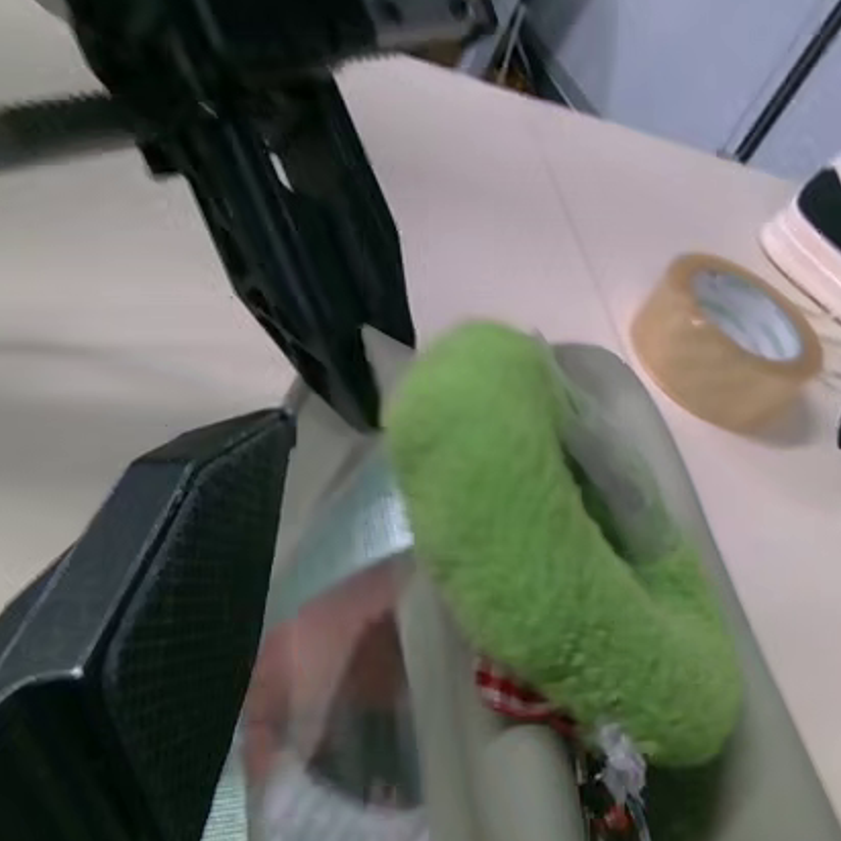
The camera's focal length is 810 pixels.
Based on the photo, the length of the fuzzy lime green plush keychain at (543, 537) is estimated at 62 millimetres.
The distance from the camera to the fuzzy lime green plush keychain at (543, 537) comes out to 92 millimetres.
